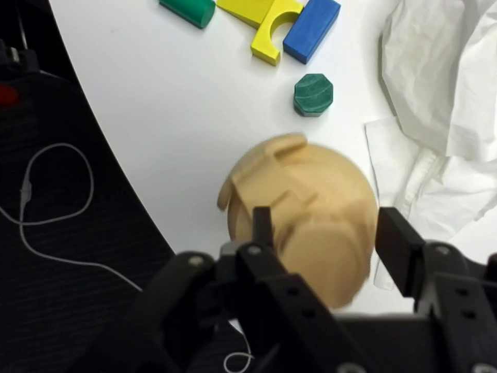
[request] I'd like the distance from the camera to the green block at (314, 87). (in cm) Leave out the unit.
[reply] 38.4
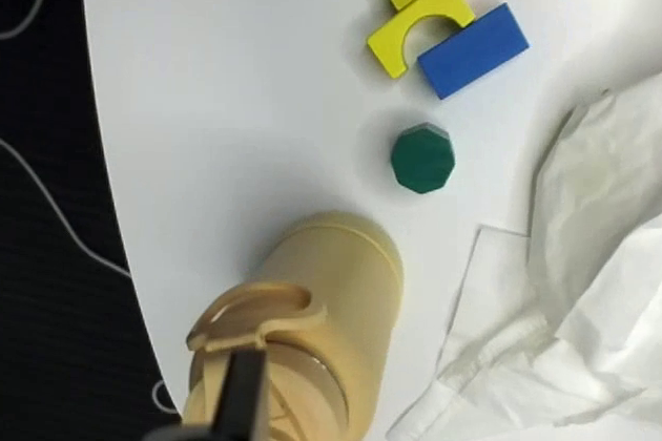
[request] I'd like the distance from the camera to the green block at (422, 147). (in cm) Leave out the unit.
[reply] 48.4
